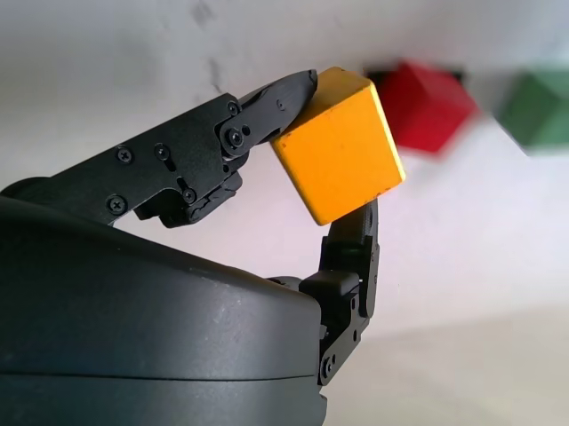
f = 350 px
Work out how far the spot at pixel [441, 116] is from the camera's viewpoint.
~22.2 centimeters

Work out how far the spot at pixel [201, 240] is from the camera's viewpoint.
~35.6 centimeters

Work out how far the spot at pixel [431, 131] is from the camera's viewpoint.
~23.1 centimeters

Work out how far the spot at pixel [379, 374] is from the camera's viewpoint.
~71.4 centimeters

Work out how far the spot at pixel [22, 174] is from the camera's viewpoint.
~25.3 centimeters

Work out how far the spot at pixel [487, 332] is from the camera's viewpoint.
~74.2 centimeters

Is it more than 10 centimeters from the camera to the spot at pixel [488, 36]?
Yes

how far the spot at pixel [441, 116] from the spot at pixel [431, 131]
~1.2 centimeters

